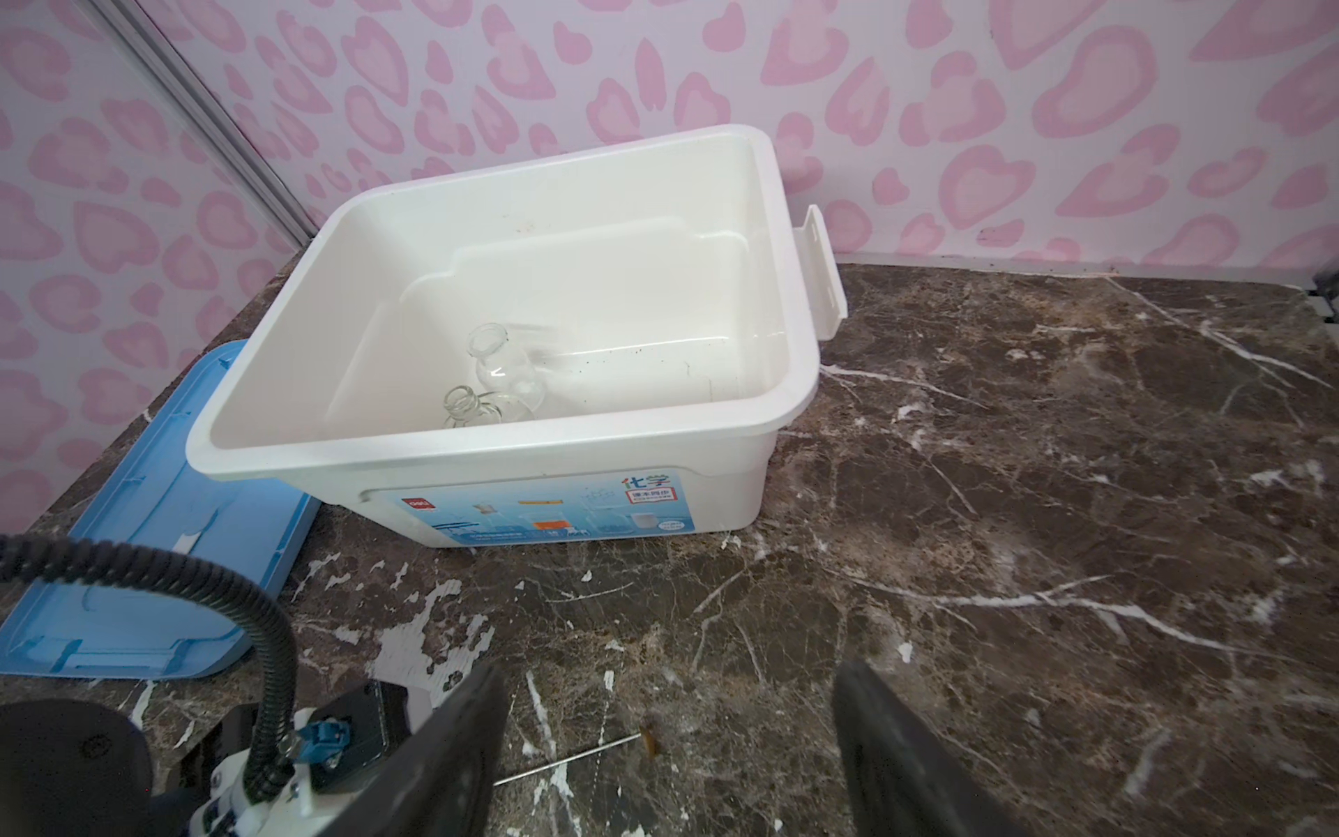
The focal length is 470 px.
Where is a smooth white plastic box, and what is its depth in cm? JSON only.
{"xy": [634, 257], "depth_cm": 38.6}
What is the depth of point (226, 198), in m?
0.65
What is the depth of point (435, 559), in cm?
37.8
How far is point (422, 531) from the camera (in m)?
0.34
